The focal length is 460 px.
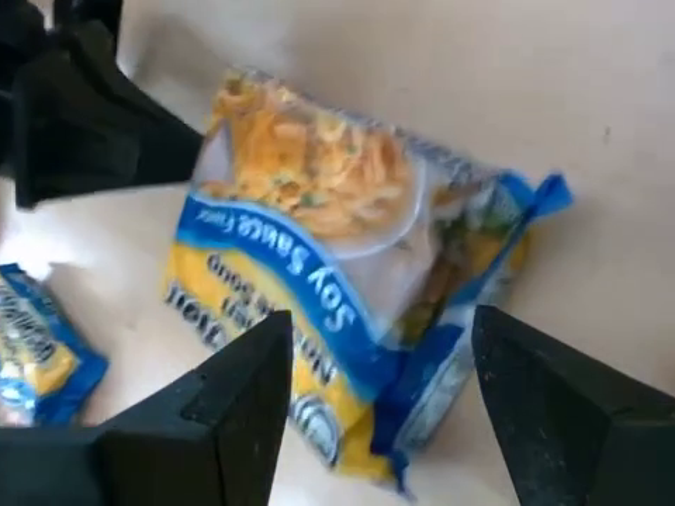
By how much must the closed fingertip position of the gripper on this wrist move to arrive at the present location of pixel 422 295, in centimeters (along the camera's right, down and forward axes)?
(1.1, -0.8, 0.8)

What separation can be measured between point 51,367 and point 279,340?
252mm

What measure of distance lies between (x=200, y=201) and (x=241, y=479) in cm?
12.1

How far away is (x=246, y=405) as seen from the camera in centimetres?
6.8

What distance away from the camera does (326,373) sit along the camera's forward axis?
132 millimetres

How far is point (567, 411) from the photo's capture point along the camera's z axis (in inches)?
2.75

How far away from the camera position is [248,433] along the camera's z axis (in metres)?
0.068

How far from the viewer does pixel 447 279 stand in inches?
4.59

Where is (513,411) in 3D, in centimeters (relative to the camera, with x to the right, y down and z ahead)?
(3.4, 3.0, 8.6)

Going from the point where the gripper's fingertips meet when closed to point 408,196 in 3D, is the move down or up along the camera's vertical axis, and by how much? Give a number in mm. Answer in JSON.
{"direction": "up", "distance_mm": 33}

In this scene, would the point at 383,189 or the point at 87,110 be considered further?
the point at 87,110

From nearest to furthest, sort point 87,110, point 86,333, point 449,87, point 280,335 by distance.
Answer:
point 280,335 < point 449,87 < point 87,110 < point 86,333

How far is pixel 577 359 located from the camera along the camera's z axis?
7.8 cm

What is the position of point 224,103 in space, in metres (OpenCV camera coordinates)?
(-0.041, -0.054, 0.164)

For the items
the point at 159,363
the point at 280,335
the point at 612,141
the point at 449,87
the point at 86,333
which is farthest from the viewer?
the point at 86,333

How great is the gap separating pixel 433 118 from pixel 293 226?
56mm

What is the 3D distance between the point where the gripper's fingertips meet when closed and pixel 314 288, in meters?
0.032

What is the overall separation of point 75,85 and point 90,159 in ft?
0.090

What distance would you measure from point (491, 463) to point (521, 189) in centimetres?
8.0

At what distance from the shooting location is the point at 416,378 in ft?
0.412

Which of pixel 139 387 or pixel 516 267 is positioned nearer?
pixel 516 267

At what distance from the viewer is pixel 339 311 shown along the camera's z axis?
0.424 ft

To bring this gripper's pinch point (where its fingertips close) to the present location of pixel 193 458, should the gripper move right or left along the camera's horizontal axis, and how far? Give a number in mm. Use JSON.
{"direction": "left", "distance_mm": 27}

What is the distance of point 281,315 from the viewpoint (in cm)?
10.0

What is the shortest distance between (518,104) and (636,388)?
0.087 metres

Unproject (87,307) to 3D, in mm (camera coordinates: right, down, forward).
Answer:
(-160, 35, 292)

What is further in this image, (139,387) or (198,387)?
(139,387)
